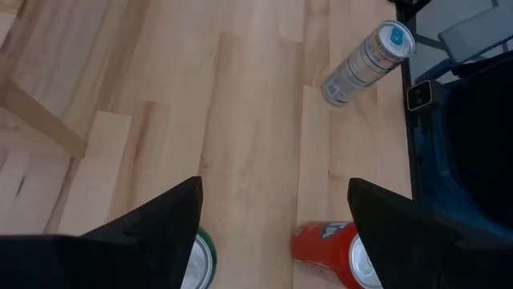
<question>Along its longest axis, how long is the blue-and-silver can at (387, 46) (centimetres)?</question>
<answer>13.8 centimetres.</answer>
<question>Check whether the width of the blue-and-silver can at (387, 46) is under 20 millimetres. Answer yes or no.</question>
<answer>No.</answer>
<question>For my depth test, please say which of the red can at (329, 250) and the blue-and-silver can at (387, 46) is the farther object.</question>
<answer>The blue-and-silver can.</answer>
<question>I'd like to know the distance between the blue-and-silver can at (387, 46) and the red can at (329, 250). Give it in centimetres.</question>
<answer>23.4 centimetres.</answer>
